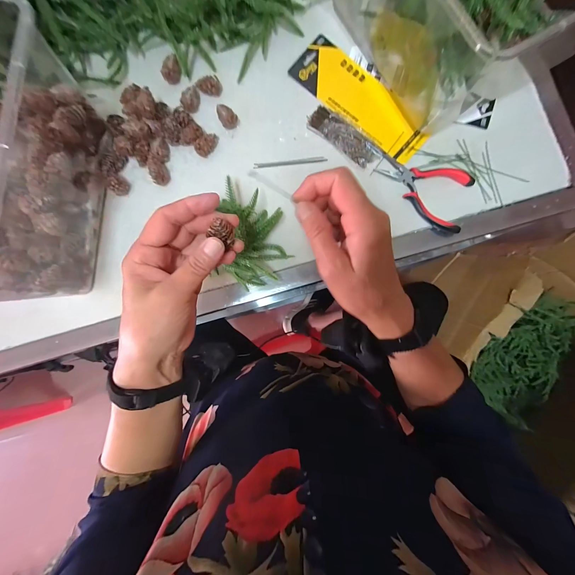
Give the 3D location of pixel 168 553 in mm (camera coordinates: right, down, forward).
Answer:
(-83, 186, 174)

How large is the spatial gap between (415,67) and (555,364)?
3.591 feet

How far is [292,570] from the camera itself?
15.4cm

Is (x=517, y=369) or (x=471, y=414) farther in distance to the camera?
(x=517, y=369)

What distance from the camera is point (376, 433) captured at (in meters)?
0.326

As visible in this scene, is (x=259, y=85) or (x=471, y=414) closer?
(x=471, y=414)

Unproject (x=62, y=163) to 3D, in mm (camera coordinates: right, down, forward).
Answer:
(-265, -147, 294)

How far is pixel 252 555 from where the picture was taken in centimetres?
16.7

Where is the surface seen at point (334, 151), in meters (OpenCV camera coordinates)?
(0.067, -0.195, 0.358)

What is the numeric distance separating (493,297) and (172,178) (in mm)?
785

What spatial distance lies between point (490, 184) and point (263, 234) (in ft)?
1.077

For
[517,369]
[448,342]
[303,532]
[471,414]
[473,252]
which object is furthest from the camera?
[517,369]

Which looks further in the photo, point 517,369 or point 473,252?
point 517,369

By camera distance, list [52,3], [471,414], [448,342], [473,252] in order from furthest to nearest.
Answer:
1. [473,252]
2. [448,342]
3. [52,3]
4. [471,414]

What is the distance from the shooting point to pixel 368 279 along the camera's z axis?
0.187 meters

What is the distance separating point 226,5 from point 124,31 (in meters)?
0.156

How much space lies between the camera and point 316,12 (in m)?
0.377

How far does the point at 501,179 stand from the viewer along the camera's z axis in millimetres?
351

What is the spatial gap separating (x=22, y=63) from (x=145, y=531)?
0.428 meters

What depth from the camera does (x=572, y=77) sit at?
2.047ft

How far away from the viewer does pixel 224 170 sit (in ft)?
1.196

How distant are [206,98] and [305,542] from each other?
511 millimetres

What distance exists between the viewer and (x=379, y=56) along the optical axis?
14.38 inches
